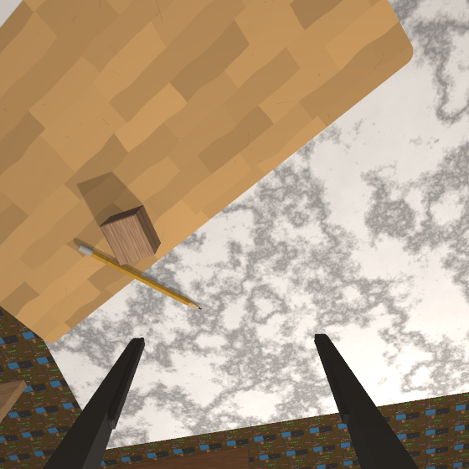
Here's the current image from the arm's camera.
(1) Tell me how much farther the gripper must advance to line up with the pencil.
Solution: 20.3 centimetres
(2) Tell me how much farther the gripper must advance to line up with the block.
Solution: 17.9 centimetres
(3) Tell me how much farther the gripper must advance to line up with the spot at pixel (384, 161).
Solution: 20.9 centimetres
